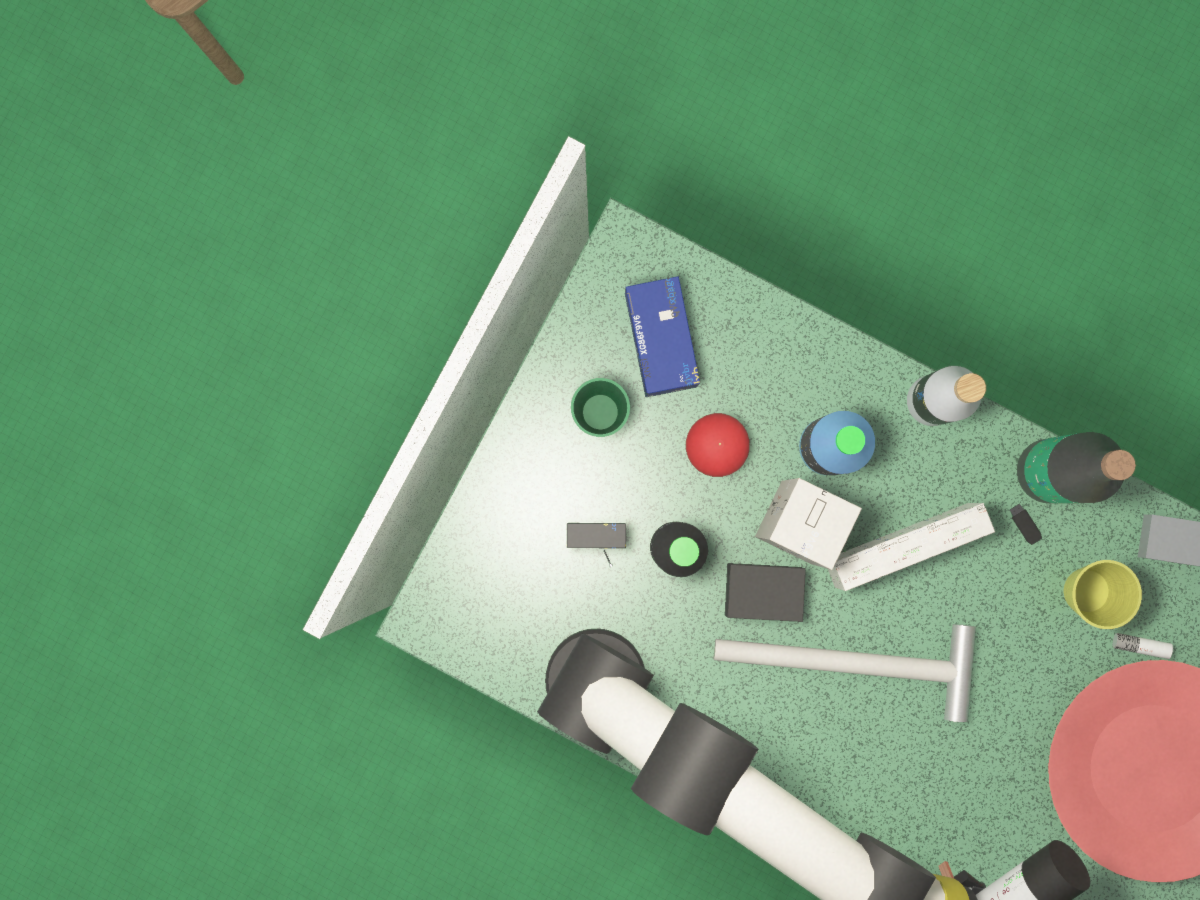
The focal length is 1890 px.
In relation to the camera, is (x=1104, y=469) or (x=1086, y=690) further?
(x=1086, y=690)

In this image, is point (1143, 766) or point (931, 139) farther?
point (931, 139)

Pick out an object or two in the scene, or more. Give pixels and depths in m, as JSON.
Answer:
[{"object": "cup", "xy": [600, 407], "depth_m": 2.197}, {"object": "box", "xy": [765, 592], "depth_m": 2.141}]

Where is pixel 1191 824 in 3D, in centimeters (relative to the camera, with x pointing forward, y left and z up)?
(218.0, -68.4, -43.3)

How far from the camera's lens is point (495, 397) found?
8.500 ft

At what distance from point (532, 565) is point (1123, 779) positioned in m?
0.728

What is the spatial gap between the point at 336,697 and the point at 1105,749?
138.7 cm

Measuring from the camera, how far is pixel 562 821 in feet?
10.214

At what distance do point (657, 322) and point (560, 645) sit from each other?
0.385 m

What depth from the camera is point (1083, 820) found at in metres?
2.171

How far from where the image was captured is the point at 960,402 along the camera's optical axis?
1999mm

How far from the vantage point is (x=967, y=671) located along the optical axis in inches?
85.28

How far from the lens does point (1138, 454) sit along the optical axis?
313.2cm

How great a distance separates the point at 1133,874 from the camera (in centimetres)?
216.0

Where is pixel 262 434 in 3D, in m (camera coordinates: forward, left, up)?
(3.133, 0.561, 0.026)

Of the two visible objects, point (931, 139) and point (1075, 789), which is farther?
point (931, 139)

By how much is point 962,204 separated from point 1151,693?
1186mm

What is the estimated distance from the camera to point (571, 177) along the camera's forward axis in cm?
206.8
